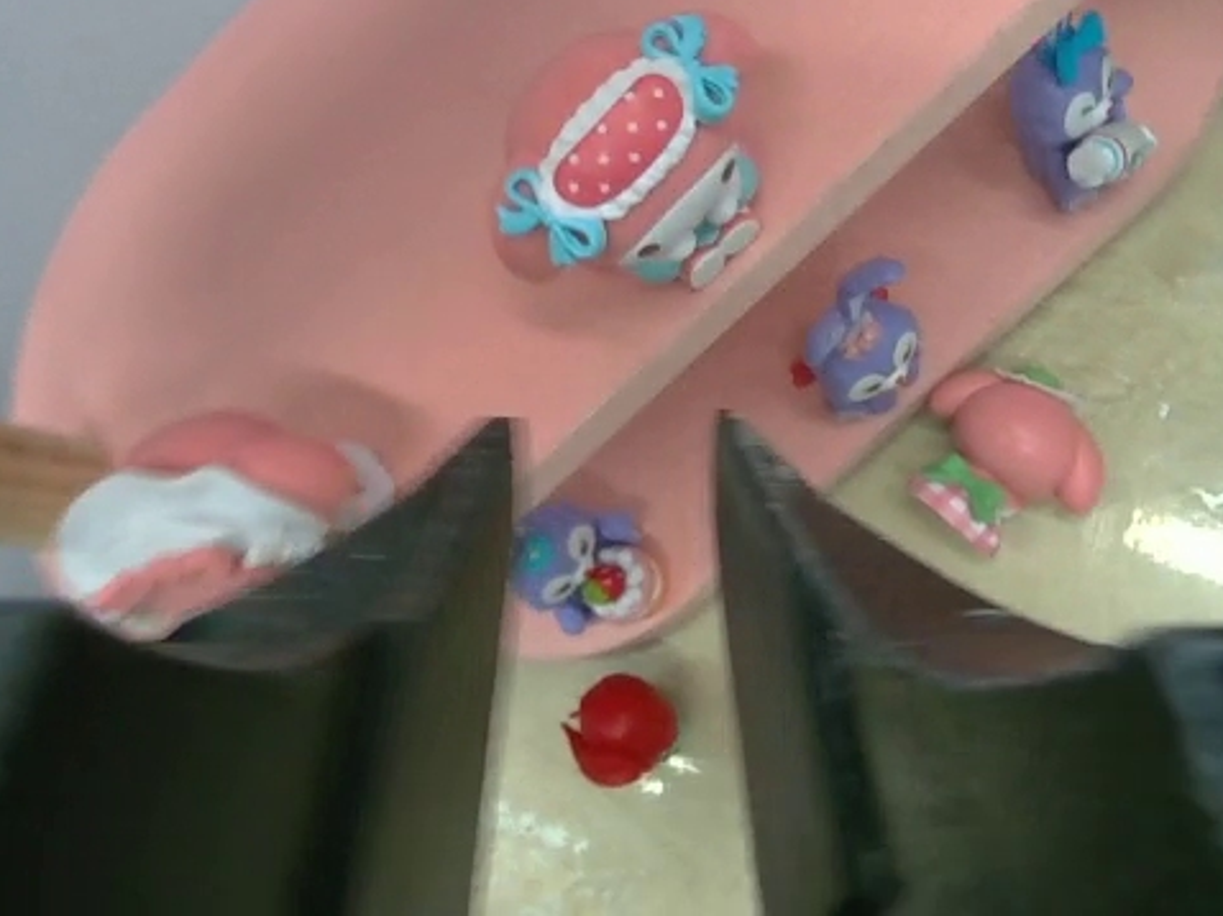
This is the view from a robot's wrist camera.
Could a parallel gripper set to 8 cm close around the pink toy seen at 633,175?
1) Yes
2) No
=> 1) Yes
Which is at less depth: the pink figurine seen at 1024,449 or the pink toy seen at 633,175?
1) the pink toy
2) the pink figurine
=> 1) the pink toy
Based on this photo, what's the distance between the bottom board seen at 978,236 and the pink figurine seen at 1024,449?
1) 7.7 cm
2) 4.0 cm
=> 1) 7.7 cm
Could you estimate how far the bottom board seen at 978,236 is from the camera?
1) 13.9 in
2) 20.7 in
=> 1) 13.9 in
